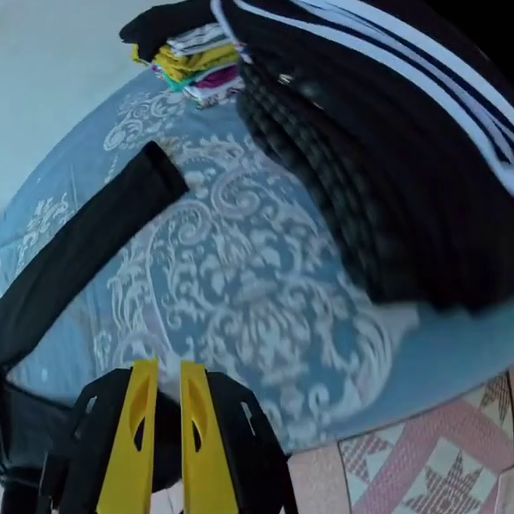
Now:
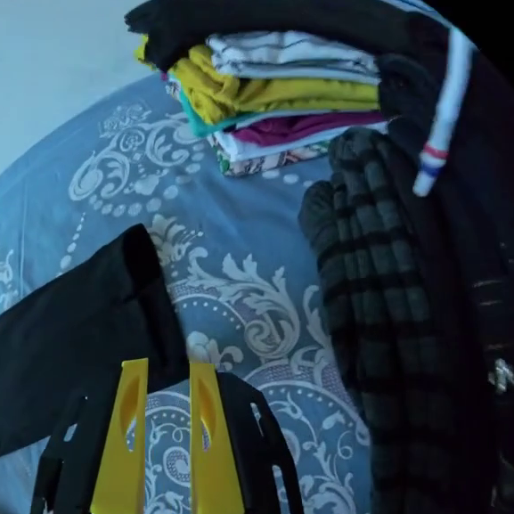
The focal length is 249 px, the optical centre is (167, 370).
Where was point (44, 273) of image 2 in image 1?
[92, 192]
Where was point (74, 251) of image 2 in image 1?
[113, 172]
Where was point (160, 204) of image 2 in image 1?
[163, 132]
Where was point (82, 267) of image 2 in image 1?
[119, 176]
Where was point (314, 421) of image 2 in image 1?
[263, 182]
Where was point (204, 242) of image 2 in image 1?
[189, 138]
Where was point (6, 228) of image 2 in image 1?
[58, 185]
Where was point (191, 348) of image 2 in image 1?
[188, 179]
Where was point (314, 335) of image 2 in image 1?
[253, 150]
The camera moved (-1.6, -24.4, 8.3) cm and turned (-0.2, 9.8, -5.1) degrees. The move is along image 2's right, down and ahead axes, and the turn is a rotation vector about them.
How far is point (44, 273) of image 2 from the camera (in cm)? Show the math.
In image 1: (92, 192)
Lens distortion: too large to triangulate
Estimated depth ≈ 30.2 cm
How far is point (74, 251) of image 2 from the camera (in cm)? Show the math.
In image 1: (113, 172)
Lens distortion: too large to triangulate
Estimated depth ≈ 28.2 cm
